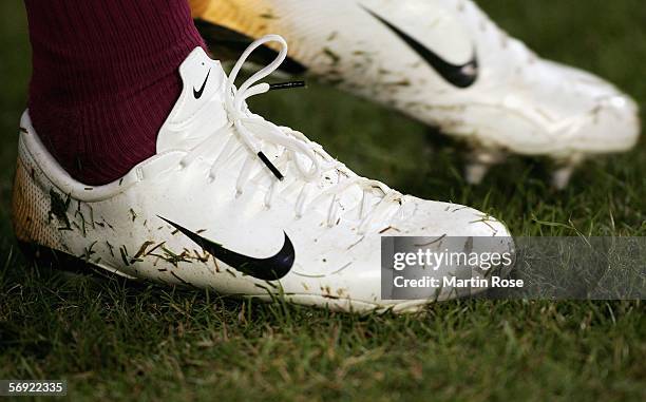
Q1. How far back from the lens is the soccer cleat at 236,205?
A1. Approx. 28.4in.

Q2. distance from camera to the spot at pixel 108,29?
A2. Approx. 27.9in.

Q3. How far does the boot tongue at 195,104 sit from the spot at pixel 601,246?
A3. Approx. 10.1in.

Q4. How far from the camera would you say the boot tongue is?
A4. Approx. 28.5in.

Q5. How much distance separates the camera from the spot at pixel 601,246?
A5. Approx. 30.4in.

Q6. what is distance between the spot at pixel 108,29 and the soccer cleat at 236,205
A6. Approx. 4.7in.

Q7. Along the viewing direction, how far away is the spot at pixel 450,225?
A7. Approx. 28.6in.

